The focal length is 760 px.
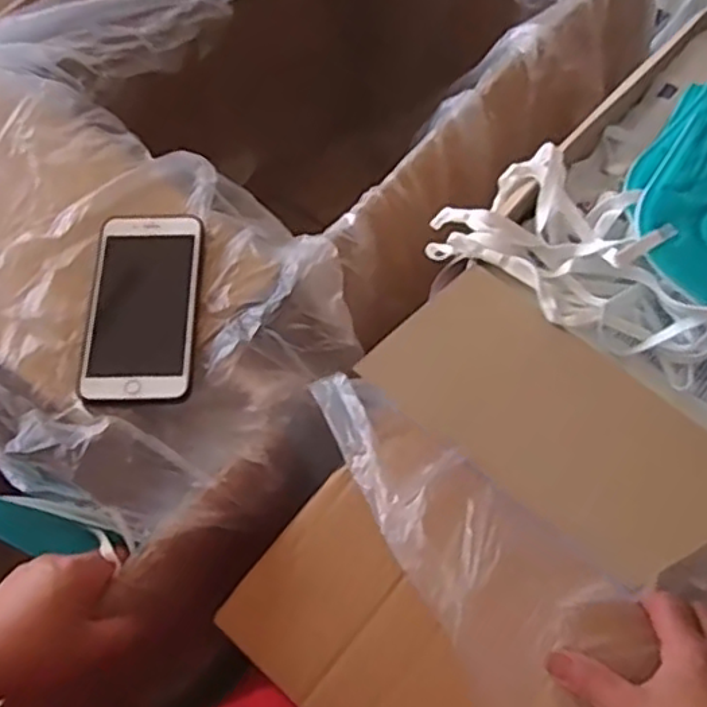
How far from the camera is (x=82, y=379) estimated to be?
21.28 inches

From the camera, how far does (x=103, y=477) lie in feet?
1.666

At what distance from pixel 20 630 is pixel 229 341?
228 mm

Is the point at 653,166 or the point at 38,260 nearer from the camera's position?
the point at 653,166

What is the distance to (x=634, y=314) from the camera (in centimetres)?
41.1

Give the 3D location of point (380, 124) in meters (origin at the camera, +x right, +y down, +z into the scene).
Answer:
(0.043, -0.368, 1.242)

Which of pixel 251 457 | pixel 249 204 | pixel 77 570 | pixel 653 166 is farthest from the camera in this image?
pixel 249 204

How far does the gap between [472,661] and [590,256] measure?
0.879ft

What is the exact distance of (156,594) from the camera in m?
0.517

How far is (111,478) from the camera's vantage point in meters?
0.510

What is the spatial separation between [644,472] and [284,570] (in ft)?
0.814

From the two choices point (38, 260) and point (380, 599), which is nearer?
point (380, 599)

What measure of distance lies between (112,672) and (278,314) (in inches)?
10.69

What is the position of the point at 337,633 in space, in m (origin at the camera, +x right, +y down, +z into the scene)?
(-0.011, 0.190, 0.512)

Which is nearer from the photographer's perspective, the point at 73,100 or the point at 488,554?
the point at 488,554

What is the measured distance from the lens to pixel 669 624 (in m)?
0.460

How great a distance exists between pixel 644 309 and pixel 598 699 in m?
0.231

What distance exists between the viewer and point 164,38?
78.6cm

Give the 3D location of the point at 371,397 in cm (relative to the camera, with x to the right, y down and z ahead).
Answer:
(1.3, 3.4, 56.5)

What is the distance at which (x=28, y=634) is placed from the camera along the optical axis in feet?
1.471

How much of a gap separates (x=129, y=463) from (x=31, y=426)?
0.071 metres

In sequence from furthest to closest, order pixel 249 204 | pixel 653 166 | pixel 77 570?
pixel 249 204 → pixel 77 570 → pixel 653 166

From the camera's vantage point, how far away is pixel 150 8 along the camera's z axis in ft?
2.558
